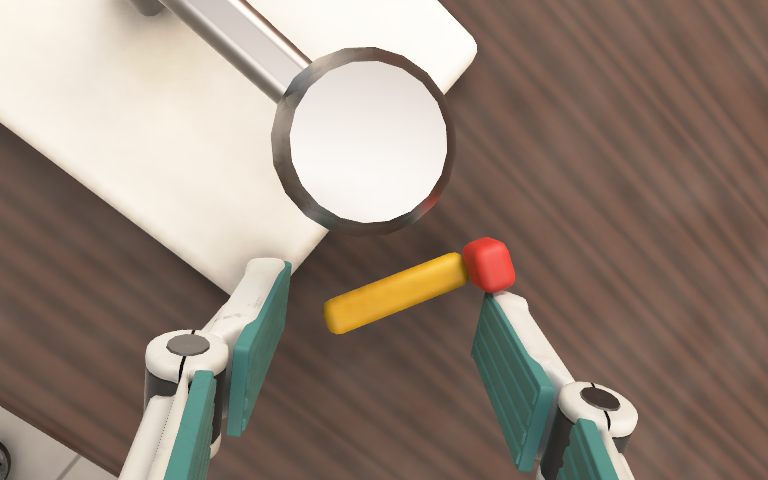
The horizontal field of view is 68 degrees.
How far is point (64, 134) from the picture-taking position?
16.7 cm

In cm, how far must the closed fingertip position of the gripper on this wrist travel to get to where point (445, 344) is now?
5.3

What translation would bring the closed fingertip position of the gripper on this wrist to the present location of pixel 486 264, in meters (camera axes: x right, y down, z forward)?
(0.031, -0.021, 0.004)

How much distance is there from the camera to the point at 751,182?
0.236 meters

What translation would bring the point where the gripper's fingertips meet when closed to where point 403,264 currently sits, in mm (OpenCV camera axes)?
(7, -19, 38)

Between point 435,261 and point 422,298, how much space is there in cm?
1.3

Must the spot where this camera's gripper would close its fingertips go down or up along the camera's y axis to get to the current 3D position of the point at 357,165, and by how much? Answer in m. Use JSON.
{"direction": "up", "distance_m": 0.045}

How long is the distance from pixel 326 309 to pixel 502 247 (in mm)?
58

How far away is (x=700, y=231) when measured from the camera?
0.234m

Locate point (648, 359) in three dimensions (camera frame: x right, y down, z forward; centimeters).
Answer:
(11.0, 5.0, 23.8)

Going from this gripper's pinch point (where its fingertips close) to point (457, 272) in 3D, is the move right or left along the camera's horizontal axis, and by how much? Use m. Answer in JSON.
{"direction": "right", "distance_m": 0.024}

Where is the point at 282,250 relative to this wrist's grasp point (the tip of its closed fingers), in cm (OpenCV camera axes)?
(-3.3, -2.5, 1.6)

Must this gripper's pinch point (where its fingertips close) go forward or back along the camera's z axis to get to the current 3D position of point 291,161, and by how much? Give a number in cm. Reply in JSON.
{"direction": "back", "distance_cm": 4.6}

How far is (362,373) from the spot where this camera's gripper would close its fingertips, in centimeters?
4.7

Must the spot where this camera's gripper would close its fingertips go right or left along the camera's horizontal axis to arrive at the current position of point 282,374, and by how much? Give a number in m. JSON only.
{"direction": "left", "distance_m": 0.037}

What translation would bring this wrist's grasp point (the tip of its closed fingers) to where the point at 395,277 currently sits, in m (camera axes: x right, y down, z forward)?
(0.003, -0.016, 0.013)

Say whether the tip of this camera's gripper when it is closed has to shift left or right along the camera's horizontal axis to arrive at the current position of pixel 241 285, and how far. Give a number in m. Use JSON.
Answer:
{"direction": "left", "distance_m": 0.040}

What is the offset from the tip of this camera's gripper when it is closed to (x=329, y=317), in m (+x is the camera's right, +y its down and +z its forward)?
(-0.017, -0.004, 0.009)

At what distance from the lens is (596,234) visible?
0.224m
